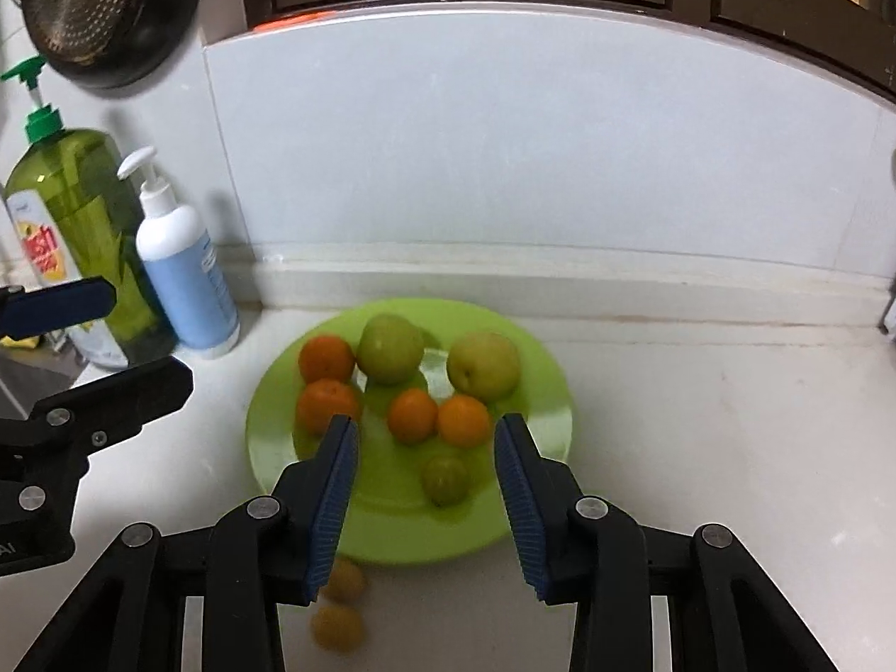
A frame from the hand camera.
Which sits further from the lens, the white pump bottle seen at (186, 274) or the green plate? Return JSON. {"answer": "white pump bottle"}
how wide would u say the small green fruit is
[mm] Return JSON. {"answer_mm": 28}
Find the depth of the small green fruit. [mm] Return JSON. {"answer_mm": 231}
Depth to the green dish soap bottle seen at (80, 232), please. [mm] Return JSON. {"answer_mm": 251}
